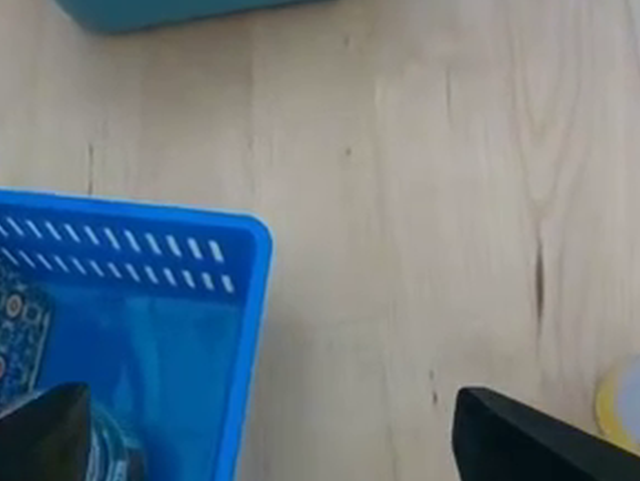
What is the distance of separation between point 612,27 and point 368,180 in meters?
0.106

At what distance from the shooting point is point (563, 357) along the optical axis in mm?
249

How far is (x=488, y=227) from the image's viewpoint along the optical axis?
0.870 feet

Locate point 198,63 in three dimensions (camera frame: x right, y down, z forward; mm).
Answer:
(-51, -73, 295)

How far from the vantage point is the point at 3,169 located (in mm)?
285

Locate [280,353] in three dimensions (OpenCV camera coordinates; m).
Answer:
(-0.015, 0.040, 0.253)

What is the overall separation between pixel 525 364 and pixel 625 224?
0.196ft

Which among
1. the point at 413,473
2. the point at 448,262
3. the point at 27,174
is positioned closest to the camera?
the point at 413,473

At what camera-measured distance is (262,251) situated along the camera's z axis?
0.671 ft

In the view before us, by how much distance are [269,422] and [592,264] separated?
12.2cm

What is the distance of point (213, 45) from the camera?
0.298 m

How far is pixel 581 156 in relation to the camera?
0.894 ft

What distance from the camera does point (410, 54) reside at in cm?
29.0

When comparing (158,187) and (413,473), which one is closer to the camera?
(413,473)

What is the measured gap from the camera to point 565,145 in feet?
0.899

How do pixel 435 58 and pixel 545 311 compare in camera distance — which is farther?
pixel 435 58

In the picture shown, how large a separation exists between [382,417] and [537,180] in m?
0.101
